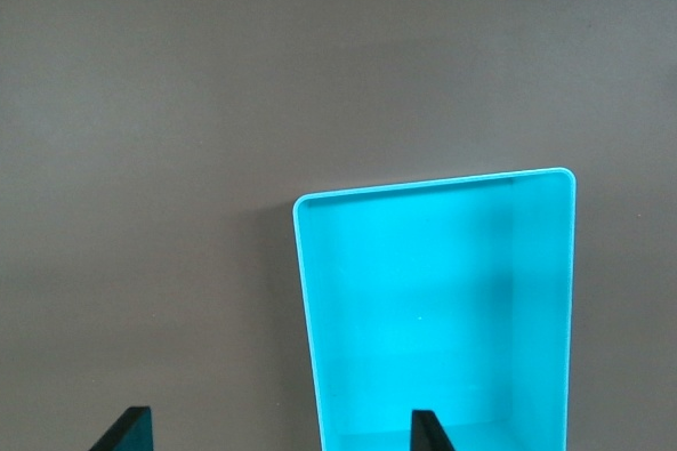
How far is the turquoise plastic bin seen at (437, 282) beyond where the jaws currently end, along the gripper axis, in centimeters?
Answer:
33.3 centimeters.
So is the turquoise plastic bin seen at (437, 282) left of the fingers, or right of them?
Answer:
Right.
